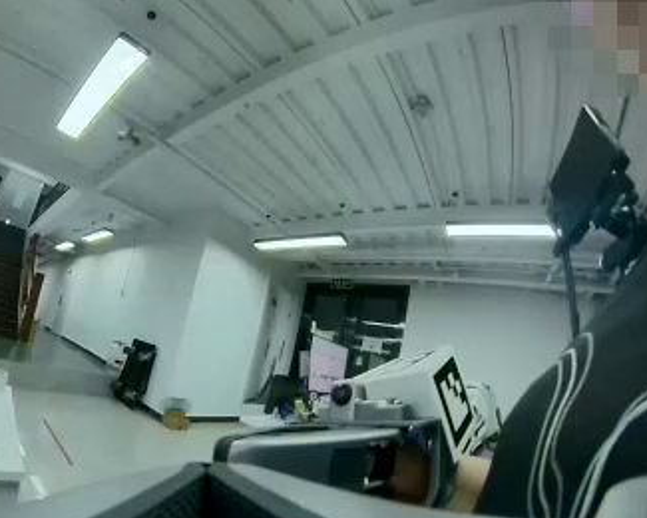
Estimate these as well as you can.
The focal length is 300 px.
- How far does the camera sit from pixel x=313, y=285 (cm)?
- 500.1 cm
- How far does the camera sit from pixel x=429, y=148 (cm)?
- 226.2 cm
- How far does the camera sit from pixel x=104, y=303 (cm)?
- 372.3 cm
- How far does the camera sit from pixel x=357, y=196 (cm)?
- 299.3 cm
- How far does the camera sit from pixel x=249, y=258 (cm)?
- 380.4 cm
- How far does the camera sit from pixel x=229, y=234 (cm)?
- 351.9 cm
